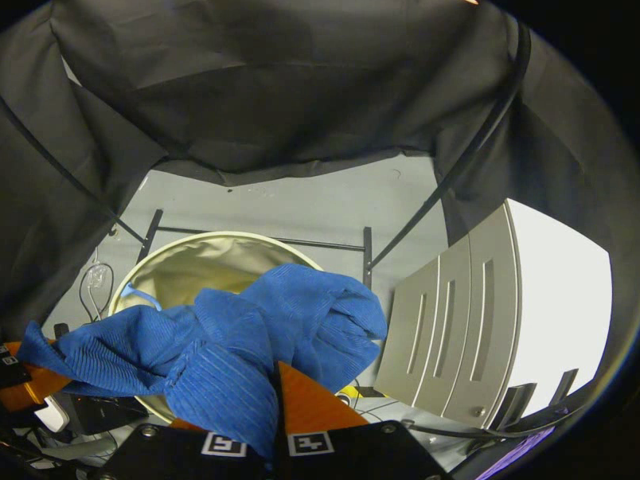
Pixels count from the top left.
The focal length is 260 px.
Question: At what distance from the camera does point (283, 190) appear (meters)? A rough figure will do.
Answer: about 0.93 metres

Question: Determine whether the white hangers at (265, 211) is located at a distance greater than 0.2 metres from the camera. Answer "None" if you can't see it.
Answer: None

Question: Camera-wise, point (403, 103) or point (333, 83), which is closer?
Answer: point (333, 83)

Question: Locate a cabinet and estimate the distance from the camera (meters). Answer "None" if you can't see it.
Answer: (473, 317), 0.33 metres

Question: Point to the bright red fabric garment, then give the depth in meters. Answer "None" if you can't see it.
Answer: None

